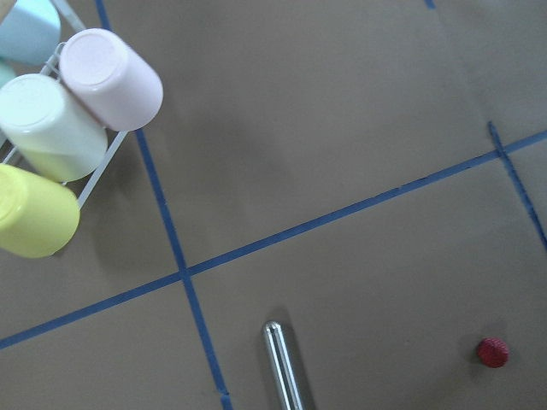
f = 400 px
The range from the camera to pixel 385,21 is 47.9cm.
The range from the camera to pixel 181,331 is 40.6cm.
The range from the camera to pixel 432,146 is 45.5cm.
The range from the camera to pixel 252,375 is 40.2cm.
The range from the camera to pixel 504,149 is 45.8cm.
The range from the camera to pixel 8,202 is 28.7cm.
